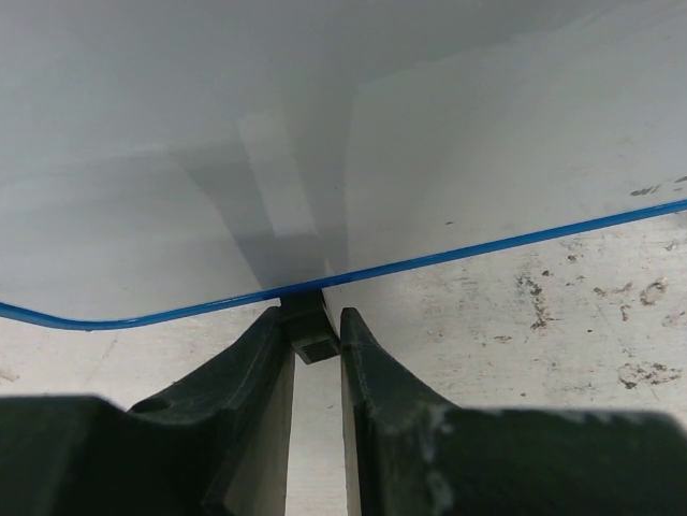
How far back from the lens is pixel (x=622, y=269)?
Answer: 0.158 metres
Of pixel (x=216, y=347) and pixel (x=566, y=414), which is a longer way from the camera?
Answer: pixel (x=216, y=347)
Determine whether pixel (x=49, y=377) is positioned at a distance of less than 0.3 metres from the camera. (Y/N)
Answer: Y
